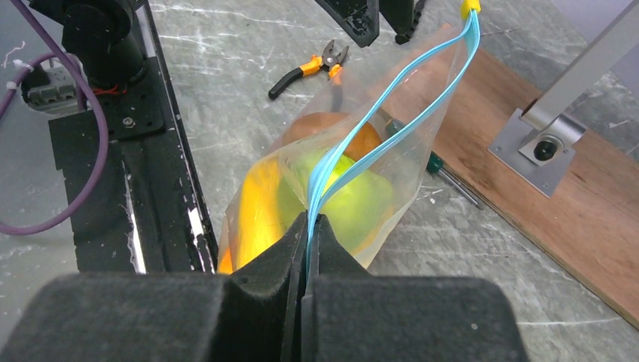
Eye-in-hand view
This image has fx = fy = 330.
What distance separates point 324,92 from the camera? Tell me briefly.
It's 0.432 metres away.

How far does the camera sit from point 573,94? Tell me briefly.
The camera is 0.358 metres from point 573,94.

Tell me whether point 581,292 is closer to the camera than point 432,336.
nope

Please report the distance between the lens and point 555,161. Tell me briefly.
The camera is 0.441 metres from point 555,161.

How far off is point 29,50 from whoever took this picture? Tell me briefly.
Roughly 0.391 metres.

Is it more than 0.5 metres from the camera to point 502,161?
nope

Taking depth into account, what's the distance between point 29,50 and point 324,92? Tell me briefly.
approx 0.360 metres

